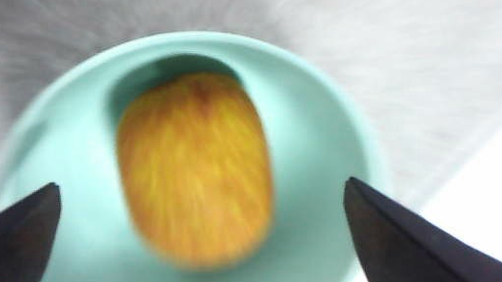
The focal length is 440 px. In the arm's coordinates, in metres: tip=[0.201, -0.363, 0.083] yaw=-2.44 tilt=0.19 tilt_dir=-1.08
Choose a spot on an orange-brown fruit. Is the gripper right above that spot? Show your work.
Orange-brown fruit: pixel (196, 168)
Where the gripper would land: (205, 167)
Offset right in the image ≈ -0.003 m
Offset up in the image ≈ 0.000 m
Image right, in the arm's axes = (cos(yaw), sin(yaw)) = (cos(-2.44), sin(-2.44)) = (-0.764, -0.645)
Image up, in the arm's axes = (-sin(yaw), cos(yaw)) = (0.645, -0.764)
Move = offset right · image right + offset up · image up = -0.003 · (-0.764, -0.645) + 0.000 · (0.645, -0.764) = (0.002, 0.002) m
New position = tip + move = (0.201, -0.363) + (0.002, 0.002) = (0.203, -0.361) m
Length of the move = √(0.002² + 0.002²) = 0.003 m
Lined up (within 0.02 m)? 0.003 < 0.02, so yes
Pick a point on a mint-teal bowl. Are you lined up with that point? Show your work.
Mint-teal bowl: pixel (315, 226)
Where the gripper would land: (205, 167)
Offset right in the image ≈ 0.049 m
Offset up in the image ≈ -0.044 m
Image right, in the arm's axes = (cos(yaw), sin(yaw)) = (cos(-2.44), sin(-2.44)) = (-0.764, -0.645)
Image up, in the arm's axes = (-sin(yaw), cos(yaw)) = (0.645, -0.764)
Move = offset right · image right + offset up · image up = 0.049 · (-0.764, -0.645) + (-0.044) · (0.645, -0.764) = (-0.066, 0.002) m
New position = tip + move = (0.201, -0.363) + (-0.066, 0.002) = (0.135, -0.361) m
Length of the move = √((-0.066)² + 0.002²) = 0.066 m
Lined up (within 0.02 m)? 0.066 ≥ 0.02, so no
